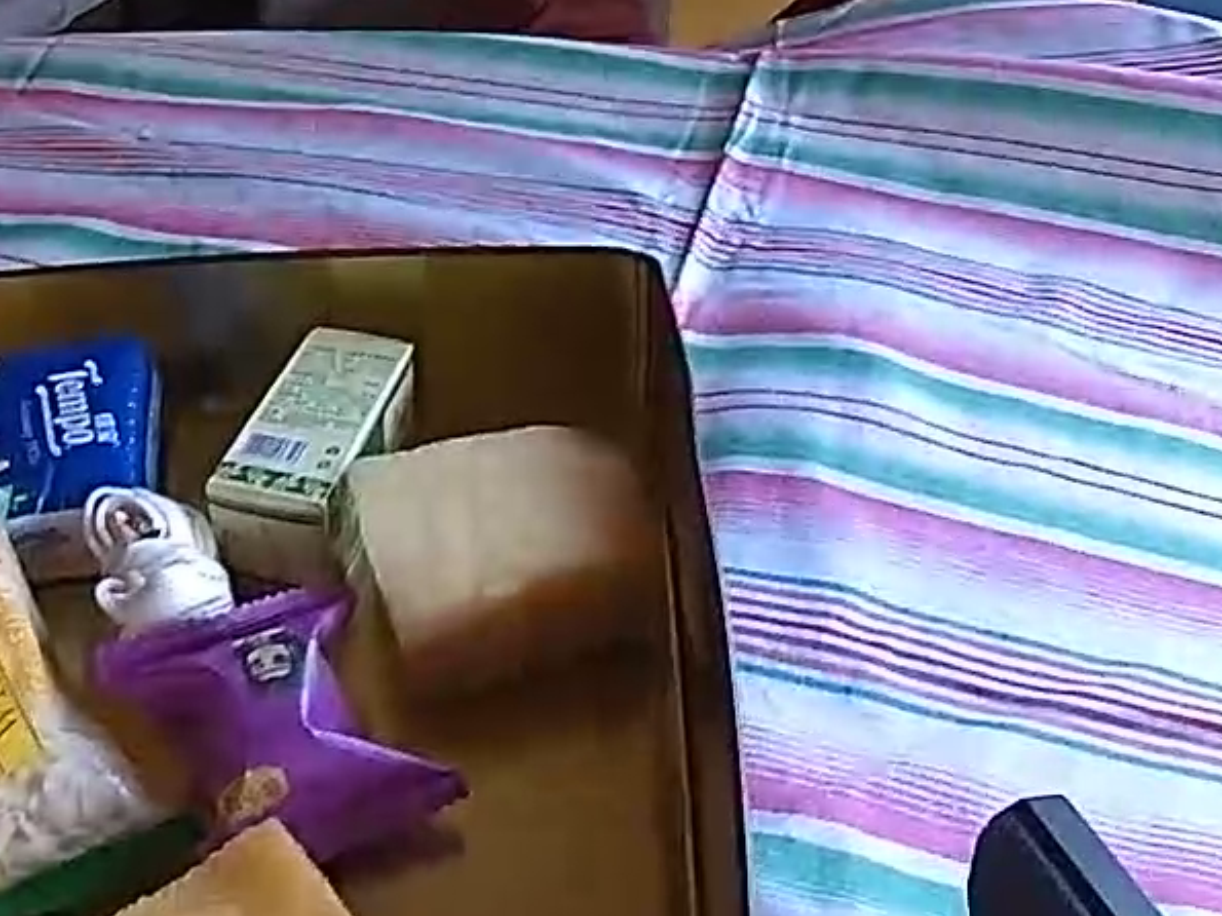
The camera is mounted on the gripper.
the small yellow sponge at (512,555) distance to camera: 11 inches
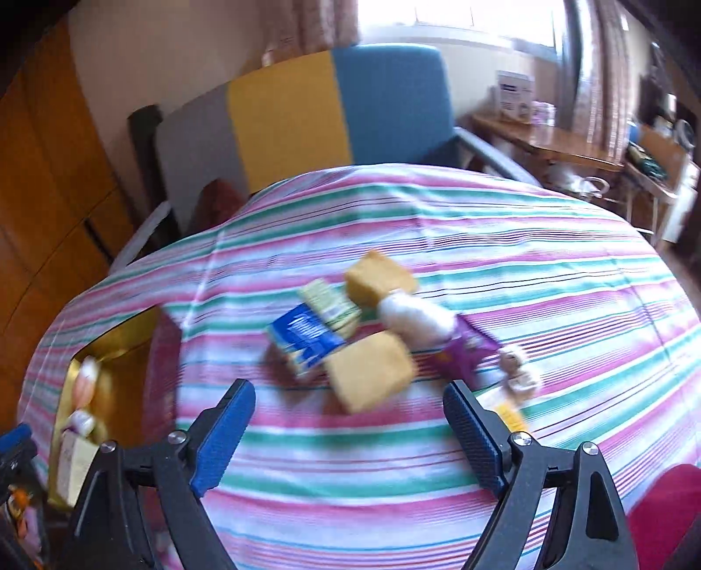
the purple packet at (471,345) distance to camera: 8 inches
